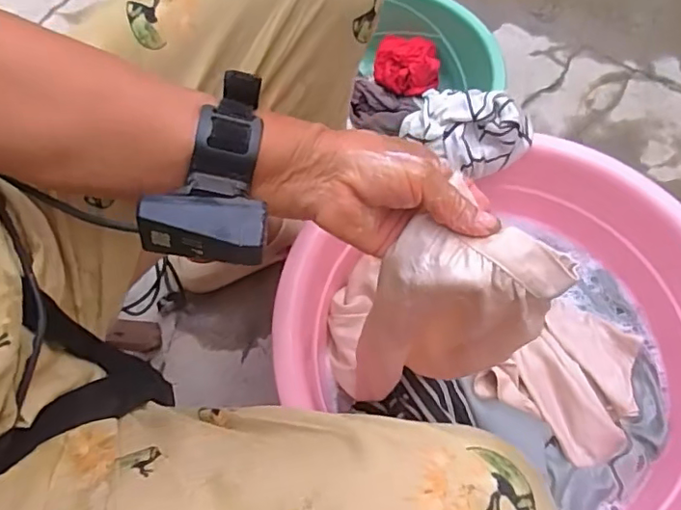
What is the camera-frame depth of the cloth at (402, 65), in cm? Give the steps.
Edge pixels: (372, 65), (439, 65)
True size parallel to the image plane ≈ 11.0 cm
Size in pixels = 439 − 372 = 67 px
Focal length ≈ 560 px
Depth = focal length × true size ÷ size in pixels = 560 × 11.0 ÷ 67 = 91.9 cm
